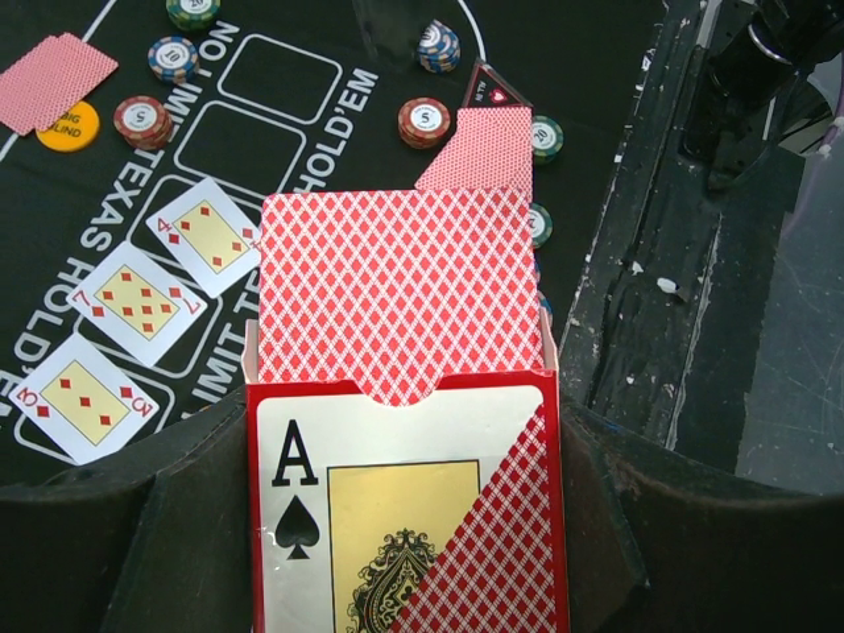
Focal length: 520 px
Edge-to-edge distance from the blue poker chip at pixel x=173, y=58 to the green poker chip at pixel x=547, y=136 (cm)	29 centimetres
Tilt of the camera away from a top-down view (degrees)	17 deg
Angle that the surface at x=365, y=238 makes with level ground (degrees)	4 deg
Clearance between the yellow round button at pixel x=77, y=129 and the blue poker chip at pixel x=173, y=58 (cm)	6 centimetres
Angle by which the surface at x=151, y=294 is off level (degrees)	0 deg
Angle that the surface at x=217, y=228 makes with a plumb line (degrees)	90 deg
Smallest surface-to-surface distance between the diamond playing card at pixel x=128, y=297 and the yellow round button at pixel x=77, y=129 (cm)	9 centimetres
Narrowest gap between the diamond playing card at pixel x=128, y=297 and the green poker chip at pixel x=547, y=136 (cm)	29 centimetres
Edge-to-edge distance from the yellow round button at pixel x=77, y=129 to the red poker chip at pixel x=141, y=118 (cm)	2 centimetres
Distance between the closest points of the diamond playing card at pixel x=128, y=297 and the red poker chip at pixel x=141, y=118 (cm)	8 centimetres
